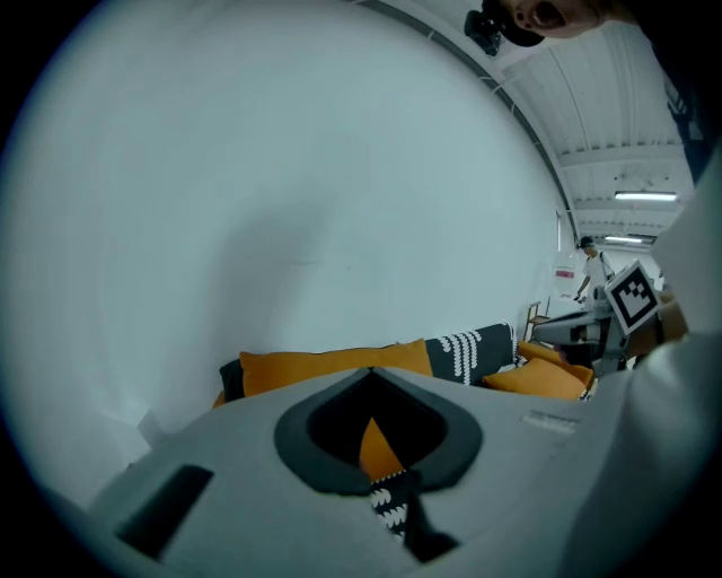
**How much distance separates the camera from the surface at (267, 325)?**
43.2 cm

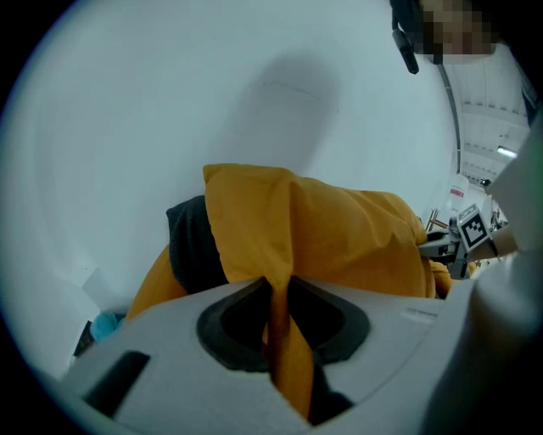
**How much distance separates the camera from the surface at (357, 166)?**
35.4 cm

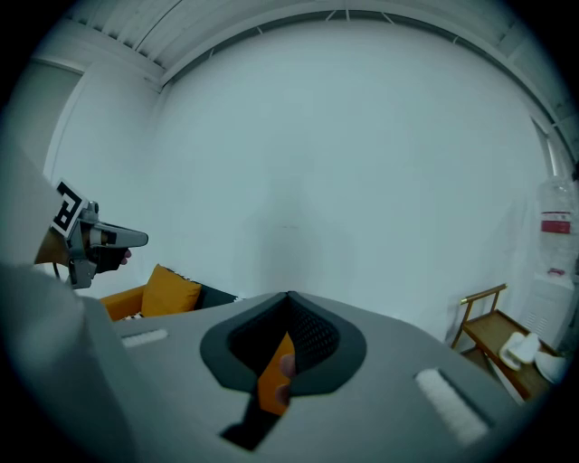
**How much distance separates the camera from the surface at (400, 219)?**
41.6 cm

